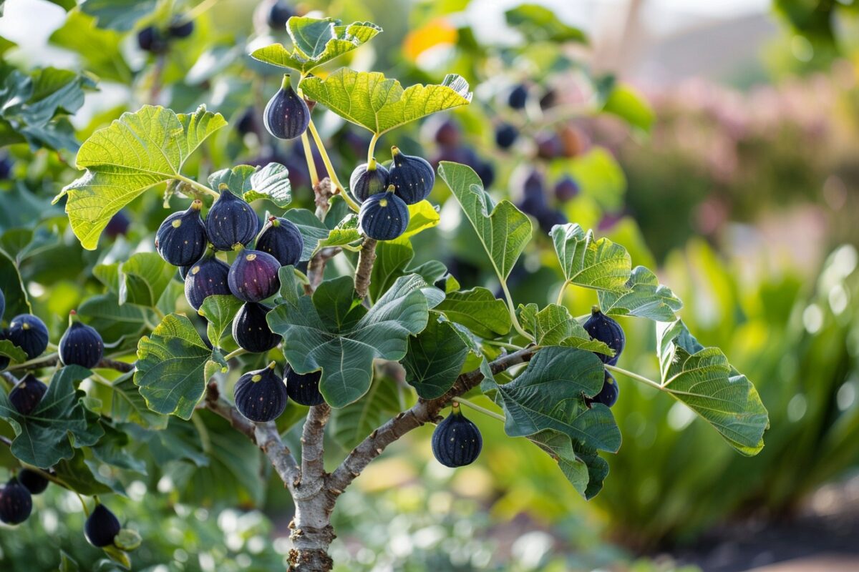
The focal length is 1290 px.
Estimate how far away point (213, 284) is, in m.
0.970
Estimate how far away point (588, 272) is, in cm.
100.1
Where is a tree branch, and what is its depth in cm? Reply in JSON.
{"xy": [413, 422], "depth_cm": 104.4}
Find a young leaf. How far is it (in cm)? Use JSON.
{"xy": [383, 97], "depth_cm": 96.5}
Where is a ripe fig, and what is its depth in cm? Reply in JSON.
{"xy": [182, 236], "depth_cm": 96.5}
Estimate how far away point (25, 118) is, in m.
1.243
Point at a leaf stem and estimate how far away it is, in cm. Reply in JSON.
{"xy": [635, 377], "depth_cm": 99.3}
